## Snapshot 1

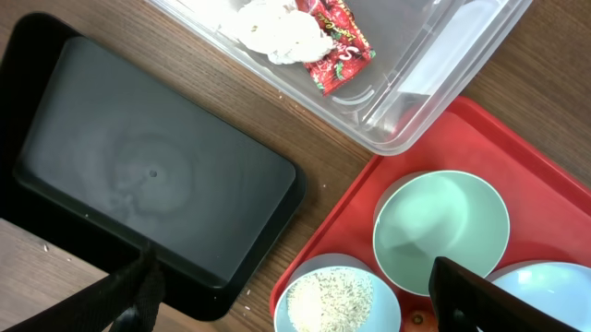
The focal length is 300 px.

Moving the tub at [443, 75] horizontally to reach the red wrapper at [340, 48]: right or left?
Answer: Left
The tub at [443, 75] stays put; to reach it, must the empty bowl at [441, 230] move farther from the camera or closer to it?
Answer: Closer
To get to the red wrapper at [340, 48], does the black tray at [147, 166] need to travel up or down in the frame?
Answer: Up
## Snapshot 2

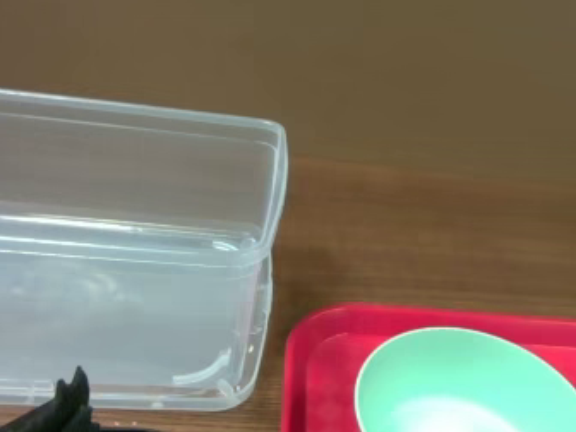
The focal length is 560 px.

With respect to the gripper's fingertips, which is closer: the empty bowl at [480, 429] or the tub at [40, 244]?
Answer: The tub
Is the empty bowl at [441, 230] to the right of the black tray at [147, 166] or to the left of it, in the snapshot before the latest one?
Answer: Right
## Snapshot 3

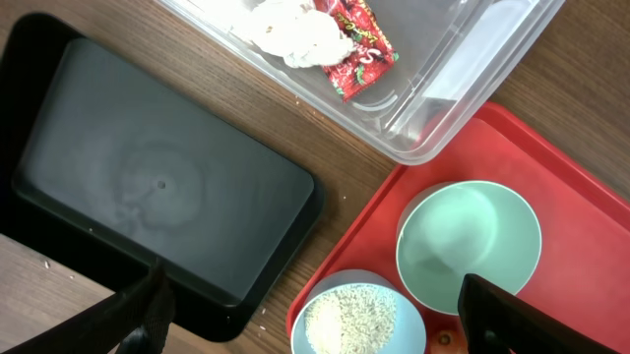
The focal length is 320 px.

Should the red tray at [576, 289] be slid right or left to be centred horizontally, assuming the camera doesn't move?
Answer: Left
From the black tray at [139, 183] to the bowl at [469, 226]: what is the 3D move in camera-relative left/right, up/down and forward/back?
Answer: Right 313 millimetres, down 42 millimetres, forward 7 millimetres
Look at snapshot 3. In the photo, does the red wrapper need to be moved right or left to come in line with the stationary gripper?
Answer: Left
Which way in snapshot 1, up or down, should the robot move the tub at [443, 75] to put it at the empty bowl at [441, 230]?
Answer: Down
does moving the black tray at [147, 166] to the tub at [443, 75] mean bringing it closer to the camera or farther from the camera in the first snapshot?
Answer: Closer
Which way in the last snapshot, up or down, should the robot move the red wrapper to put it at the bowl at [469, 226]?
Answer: Down
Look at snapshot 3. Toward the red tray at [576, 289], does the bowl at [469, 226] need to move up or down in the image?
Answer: Down
